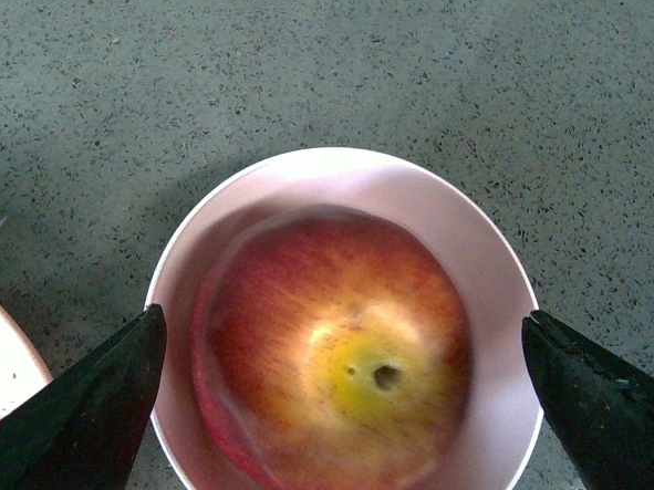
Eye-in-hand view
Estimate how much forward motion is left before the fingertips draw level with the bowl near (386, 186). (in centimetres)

4.6

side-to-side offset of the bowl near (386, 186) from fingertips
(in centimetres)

1.8 right

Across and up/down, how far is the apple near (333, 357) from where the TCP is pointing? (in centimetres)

0.1 left, 0.7 down

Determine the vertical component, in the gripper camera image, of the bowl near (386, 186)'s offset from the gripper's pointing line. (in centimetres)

1.4 up

